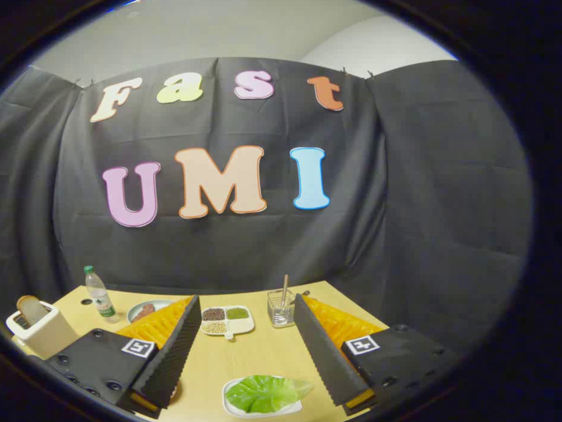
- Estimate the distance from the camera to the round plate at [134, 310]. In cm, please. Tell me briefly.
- 43.8 cm.
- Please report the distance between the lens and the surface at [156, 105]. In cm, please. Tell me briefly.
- Roughly 64.8 cm.
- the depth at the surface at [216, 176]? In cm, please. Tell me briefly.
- Estimated at 74.3 cm.
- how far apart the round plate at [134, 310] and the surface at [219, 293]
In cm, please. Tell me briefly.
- Best guess: 39.7 cm.
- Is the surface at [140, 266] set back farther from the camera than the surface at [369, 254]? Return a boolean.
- False
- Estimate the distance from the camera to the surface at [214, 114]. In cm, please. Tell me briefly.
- 72.0 cm, roughly.
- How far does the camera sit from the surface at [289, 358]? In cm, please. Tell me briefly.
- 35.0 cm or so.
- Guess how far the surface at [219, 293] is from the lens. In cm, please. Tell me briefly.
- 77.1 cm, roughly.
